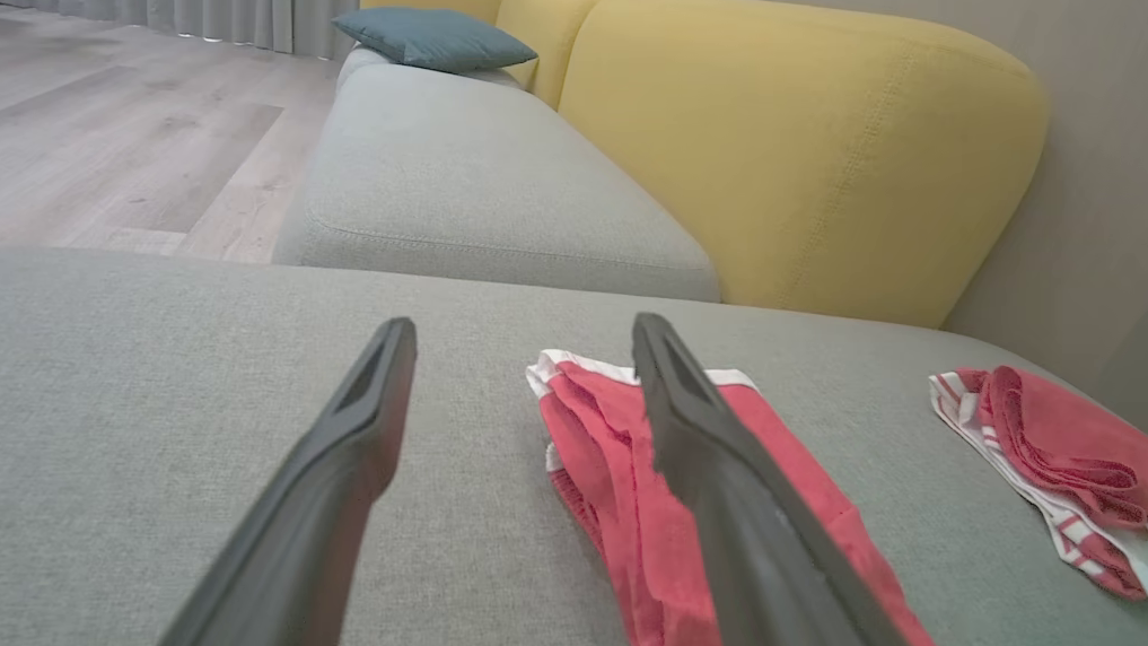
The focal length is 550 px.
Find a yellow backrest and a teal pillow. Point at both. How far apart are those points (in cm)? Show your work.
Yellow backrest: at (829, 132), depth ≈ 64.8 cm
Teal pillow: at (432, 38), depth ≈ 159.4 cm
Gap in the image plane ≈ 81.8 cm
Depth gap = 159.4 - 64.8 = 94.6 cm
Total distance = sqrt(gap in the image plane^2 + depth gap^2) = sqrt(81.8^2 + 94.6^2) = 125.1 cm
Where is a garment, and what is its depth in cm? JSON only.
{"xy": [638, 524], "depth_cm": 19.9}
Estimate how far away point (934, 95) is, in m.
0.597
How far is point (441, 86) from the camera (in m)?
1.308
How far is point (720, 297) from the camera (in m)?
0.778
